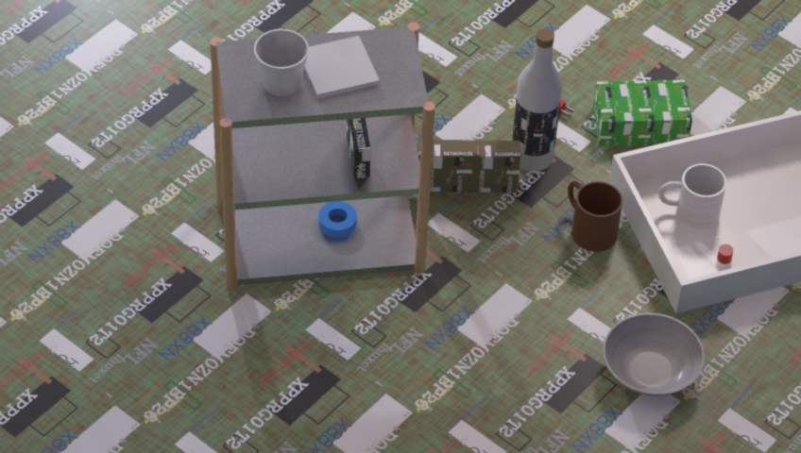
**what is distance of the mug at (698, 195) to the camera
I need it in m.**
It's 4.07 m away.

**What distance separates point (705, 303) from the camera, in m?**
It's 4.02 m away.

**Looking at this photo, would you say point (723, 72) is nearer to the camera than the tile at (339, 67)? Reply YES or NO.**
NO

